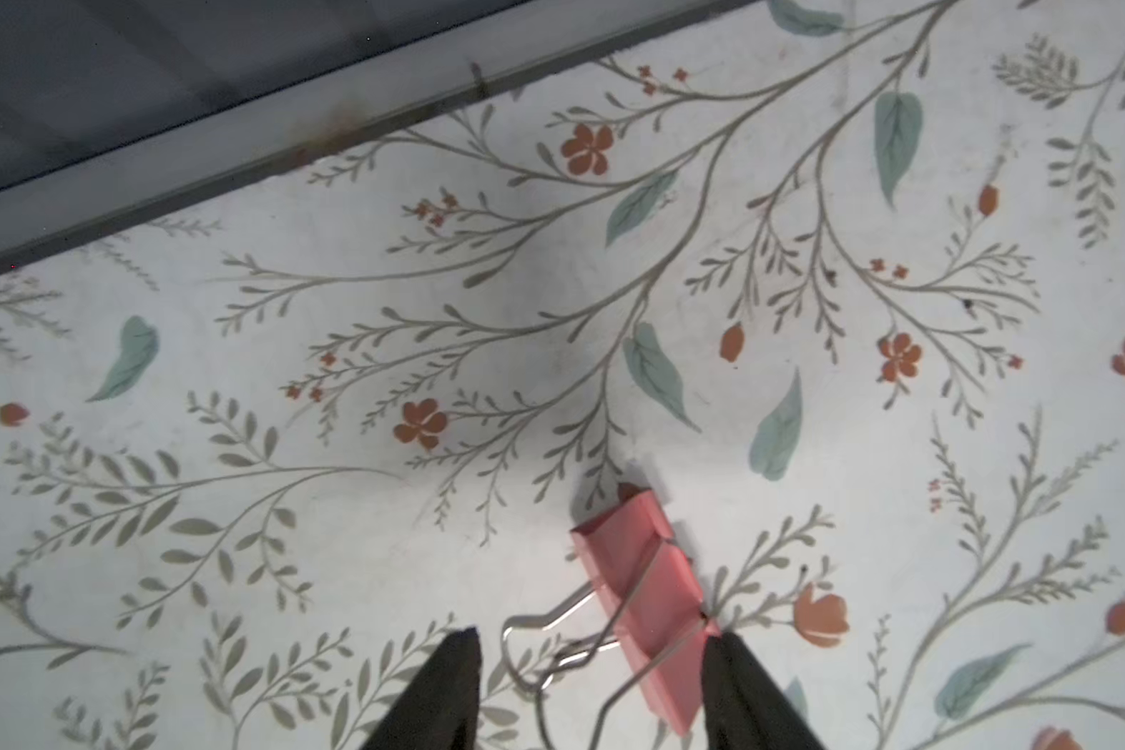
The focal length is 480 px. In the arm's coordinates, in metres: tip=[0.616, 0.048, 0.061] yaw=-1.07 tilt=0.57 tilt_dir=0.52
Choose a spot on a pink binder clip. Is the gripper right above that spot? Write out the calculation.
Pink binder clip: pixel (643, 580)
Spot straight below the gripper: (601, 596)
Gap right in the picture ≈ 0.011 m
Gap up in the picture ≈ 0.004 m
Picture right, in the arm's axes = (cos(yaw), sin(yaw)) = (cos(-1.07), sin(-1.07)) = (0.480, -0.877)
Picture up, in the arm's axes = (-sin(yaw), cos(yaw)) = (0.877, 0.480)
Move = gap right * picture right + gap up * picture up = 0.011 * (0.480, -0.877) + 0.004 * (0.877, 0.480) = (0.009, -0.008) m
Goal = tip + move = (0.616, 0.048) + (0.009, -0.008) = (0.625, 0.040) m
Distance to move = sqrt(0.009^2 + (-0.008)^2) = 0.012 m
Lined up (within 0.02 m)? 0.012 < 0.02, so yes
